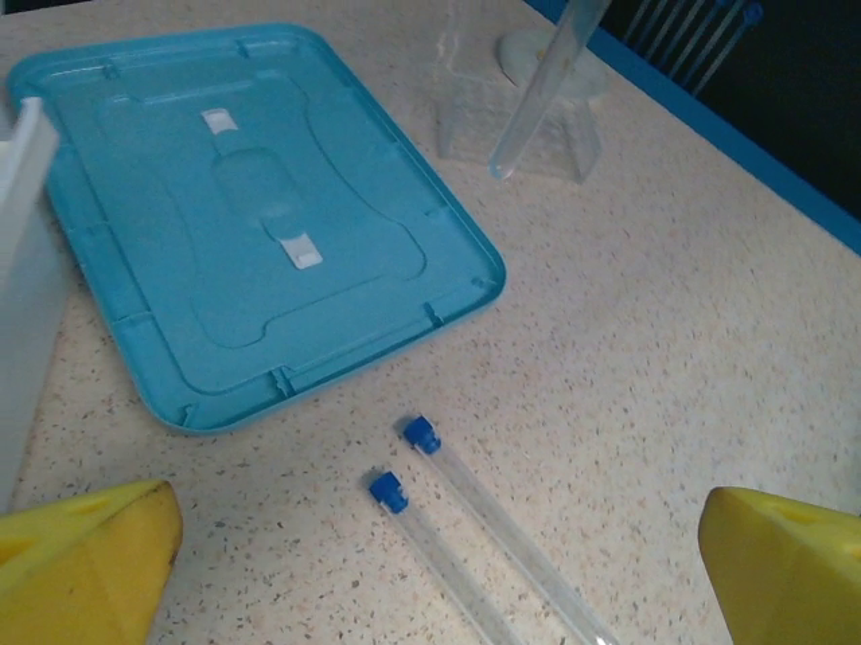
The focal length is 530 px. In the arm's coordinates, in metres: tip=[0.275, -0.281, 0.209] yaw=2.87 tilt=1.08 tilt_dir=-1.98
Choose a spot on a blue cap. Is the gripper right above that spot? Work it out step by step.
Blue cap: at (420, 433)
Where the gripper would land: (342, 613)
Error right in the image ≈ 0.034 m
Error up in the image ≈ 0.091 m
Image right, in the arm's axes = (cos(yaw), sin(yaw)) = (cos(2.87), sin(2.87)) = (-0.963, 0.268)
Image up, in the arm's axes = (-sin(yaw), cos(yaw)) = (-0.268, -0.963)
Move = error right · image right + error up · image up = 0.034 · (-0.963, 0.268) + 0.091 · (-0.268, -0.963) = (-0.057, -0.079) m
Target = tip + move = (0.275, -0.281) + (-0.057, -0.079) = (0.218, -0.360) m
Length of the move = √((-0.057)² + (-0.079)²) = 0.097 m
Lined up (within 0.02 m)? 0.097 ≥ 0.02, so no
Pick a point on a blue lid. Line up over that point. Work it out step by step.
Blue lid: at (267, 241)
Where the gripper would land: (342, 613)
Error right in the image ≈ -0.074 m
Error up in the image ≈ 0.218 m
Image right, in the arm's axes = (cos(yaw), sin(yaw)) = (cos(2.87), sin(2.87)) = (-0.963, 0.268)
Image up, in the arm's axes = (-sin(yaw), cos(yaw)) = (-0.268, -0.963)
Move = error right · image right + error up · image up = -0.074 · (-0.963, 0.268) + 0.218 · (-0.268, -0.963) = (0.013, -0.230) m
Target = tip + move = (0.275, -0.281) + (0.013, -0.230) = (0.288, -0.511) m
Length of the move = √(0.013² + (-0.230)²) = 0.230 m
Lined up already (within 0.02 m)? 0.230 ≥ 0.02, so no
